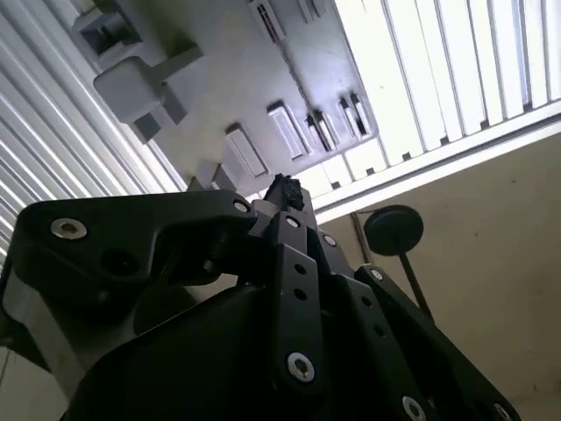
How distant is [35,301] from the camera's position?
6.6cm

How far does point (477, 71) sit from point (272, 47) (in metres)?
0.189

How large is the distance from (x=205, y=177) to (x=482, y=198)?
1208mm

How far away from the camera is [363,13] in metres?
0.293

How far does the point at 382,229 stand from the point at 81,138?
114.6cm

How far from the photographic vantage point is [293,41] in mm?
299

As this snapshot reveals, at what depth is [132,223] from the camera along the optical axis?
80 mm

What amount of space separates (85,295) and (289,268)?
4.6cm

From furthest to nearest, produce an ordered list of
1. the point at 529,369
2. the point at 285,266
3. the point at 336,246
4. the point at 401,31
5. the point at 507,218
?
the point at 529,369
the point at 507,218
the point at 401,31
the point at 336,246
the point at 285,266

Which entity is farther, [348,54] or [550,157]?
[550,157]

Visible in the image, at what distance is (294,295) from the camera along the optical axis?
0.080 m

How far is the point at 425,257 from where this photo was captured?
4.644 ft

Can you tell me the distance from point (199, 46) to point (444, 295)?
5.108ft

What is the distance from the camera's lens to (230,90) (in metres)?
0.323

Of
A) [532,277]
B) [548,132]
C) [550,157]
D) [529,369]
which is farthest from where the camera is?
[529,369]

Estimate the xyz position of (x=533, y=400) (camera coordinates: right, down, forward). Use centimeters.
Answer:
(146.7, 110.1, 198.7)

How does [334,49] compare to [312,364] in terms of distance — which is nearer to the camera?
[312,364]

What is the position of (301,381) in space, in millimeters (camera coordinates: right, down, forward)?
(4, 30, 60)

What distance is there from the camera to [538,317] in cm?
158.7

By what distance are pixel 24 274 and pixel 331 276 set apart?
0.240 feet

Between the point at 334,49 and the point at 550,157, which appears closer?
the point at 334,49

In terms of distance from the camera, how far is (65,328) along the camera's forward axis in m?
0.062

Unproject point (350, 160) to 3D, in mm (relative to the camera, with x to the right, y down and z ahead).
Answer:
(75, -52, 366)
